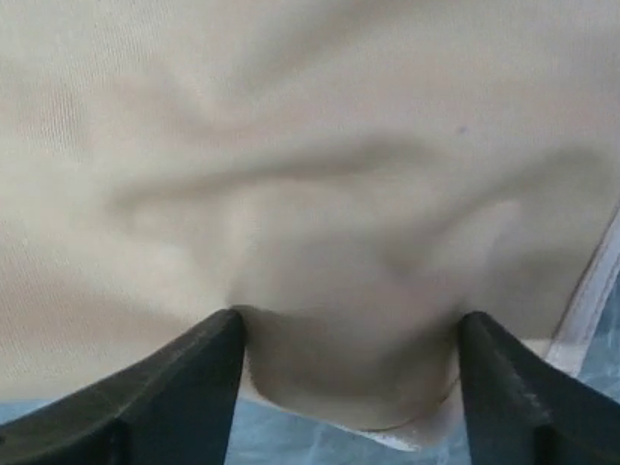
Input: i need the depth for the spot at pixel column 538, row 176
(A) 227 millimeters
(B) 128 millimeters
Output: (B)
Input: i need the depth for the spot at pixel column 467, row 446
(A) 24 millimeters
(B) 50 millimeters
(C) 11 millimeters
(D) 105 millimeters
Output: (D)
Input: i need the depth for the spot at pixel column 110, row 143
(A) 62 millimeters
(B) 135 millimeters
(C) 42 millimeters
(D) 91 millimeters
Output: (B)
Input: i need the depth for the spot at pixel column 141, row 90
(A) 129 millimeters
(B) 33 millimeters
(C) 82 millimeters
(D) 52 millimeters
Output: (A)
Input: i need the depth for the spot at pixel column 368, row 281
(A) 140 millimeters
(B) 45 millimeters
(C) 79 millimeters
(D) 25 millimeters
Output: (A)
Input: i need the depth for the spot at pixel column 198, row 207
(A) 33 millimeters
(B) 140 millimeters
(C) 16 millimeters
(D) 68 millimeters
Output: (B)
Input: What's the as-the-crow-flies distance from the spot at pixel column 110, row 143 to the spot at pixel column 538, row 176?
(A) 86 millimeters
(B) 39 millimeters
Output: (A)
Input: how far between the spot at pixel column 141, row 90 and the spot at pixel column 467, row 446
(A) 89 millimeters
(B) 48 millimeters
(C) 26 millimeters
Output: (A)
